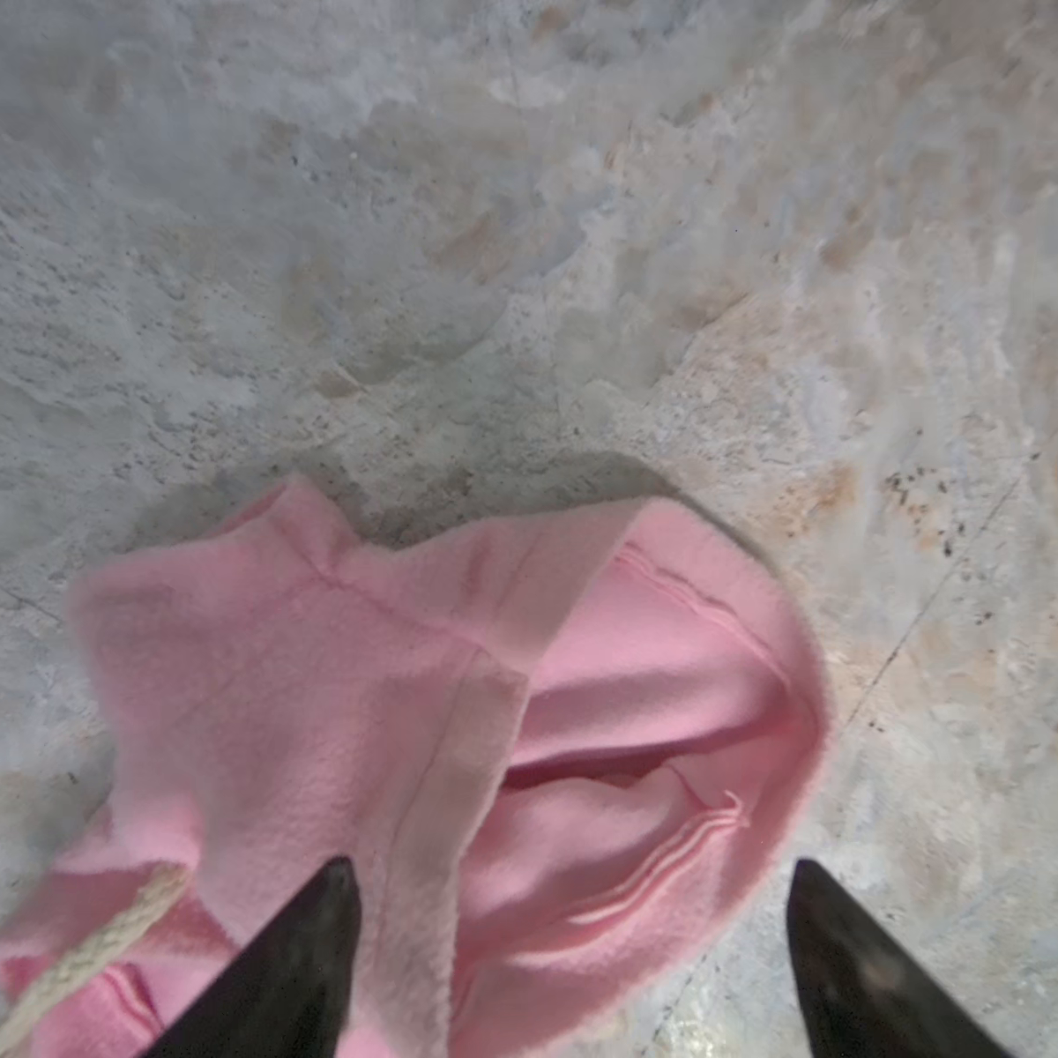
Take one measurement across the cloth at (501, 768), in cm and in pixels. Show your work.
Physical size ≈ 15.6 cm
Edges: (115, 768), (818, 768)
Apparent size = 818 - 115 = 703 px
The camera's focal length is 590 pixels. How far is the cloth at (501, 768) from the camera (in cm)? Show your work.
Distance = focal length · physical size / apparent size = 590 · 15.6 / 703 = 13.1 cm
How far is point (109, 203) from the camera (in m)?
0.124
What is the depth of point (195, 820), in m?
0.113
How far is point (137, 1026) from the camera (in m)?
0.133
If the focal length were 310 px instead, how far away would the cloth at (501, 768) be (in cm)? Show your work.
Distance = focal length · physical size / apparent size = 310 · 15.6 / 703 = 6.9 cm
